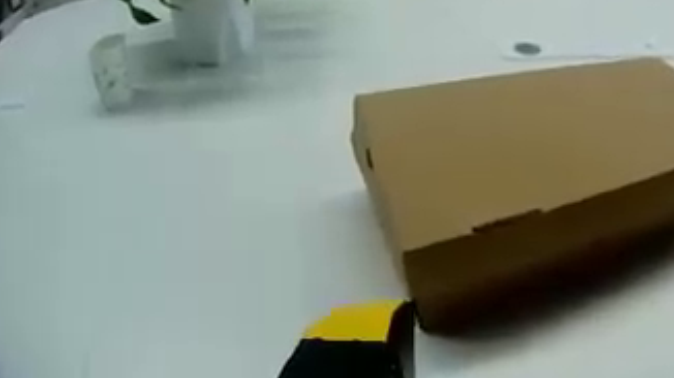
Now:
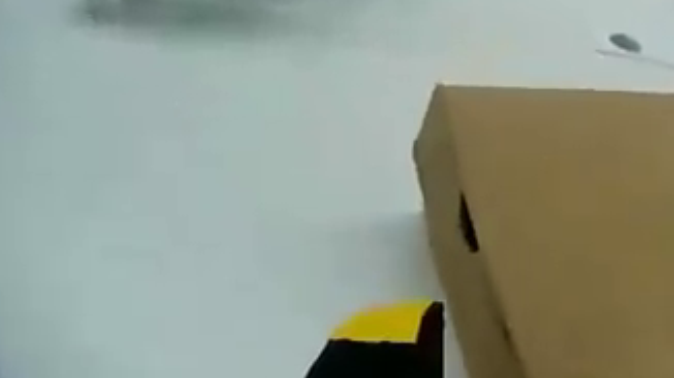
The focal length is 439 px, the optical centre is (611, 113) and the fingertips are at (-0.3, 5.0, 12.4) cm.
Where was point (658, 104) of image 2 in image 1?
[524, 80]
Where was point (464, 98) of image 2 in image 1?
[375, 101]
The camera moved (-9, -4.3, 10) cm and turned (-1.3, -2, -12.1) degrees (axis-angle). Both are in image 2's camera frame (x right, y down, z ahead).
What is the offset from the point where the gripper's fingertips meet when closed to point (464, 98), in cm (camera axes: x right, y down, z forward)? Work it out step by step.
Same point in image 1: (375, 101)
Lens distortion: too large to triangulate
Depth ≈ 17.5 cm
Right of the camera ≈ -6.1 cm
Down from the camera ≈ -0.7 cm
Offset = (right, down, depth) − fingertips = (-6.1, -0.7, 17.5) − (-0.3, 5.0, 12.4) = (-5.8, -5.7, 5.1) cm
If I closed now, would that point be between the fingertips? no
